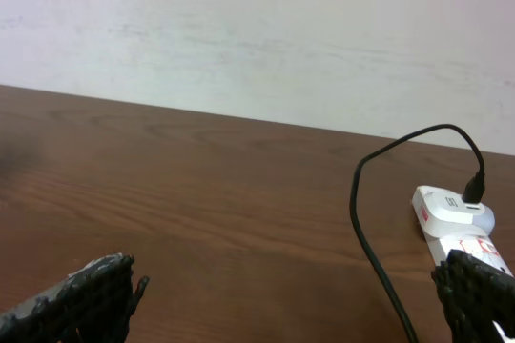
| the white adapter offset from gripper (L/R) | 18cm to the right |
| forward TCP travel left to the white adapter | 19cm |
